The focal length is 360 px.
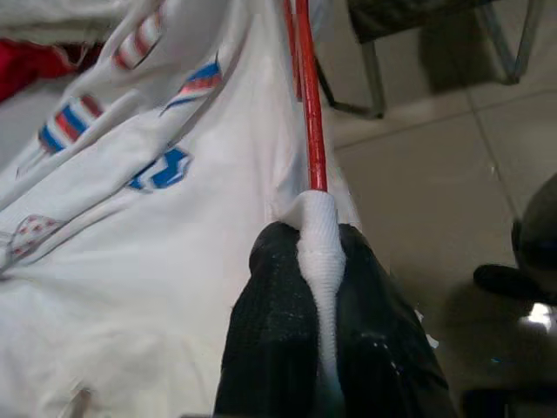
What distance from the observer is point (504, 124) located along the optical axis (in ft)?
3.02

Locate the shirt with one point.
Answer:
(130, 262)

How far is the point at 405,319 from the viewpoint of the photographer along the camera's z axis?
62mm

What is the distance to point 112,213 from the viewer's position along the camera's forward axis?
0.615ft

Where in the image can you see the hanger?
[306, 112]

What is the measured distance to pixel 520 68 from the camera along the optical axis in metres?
0.93

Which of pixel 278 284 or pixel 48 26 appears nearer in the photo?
pixel 278 284

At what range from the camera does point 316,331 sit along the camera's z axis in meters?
0.06

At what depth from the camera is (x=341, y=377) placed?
0.06 meters

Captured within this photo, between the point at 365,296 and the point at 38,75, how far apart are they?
61.5cm

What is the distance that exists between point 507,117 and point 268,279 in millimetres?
1075

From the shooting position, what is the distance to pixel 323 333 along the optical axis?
0.06 meters

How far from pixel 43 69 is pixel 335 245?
1.883 ft

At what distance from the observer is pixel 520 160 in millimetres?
880

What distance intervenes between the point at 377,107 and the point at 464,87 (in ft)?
0.82

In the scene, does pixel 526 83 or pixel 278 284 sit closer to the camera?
pixel 278 284

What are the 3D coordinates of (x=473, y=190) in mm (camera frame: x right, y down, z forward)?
(483, -52, 890)

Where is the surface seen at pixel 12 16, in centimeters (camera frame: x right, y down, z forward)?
(-29.7, -21.4, 38.5)

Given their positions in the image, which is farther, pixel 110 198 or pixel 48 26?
pixel 48 26
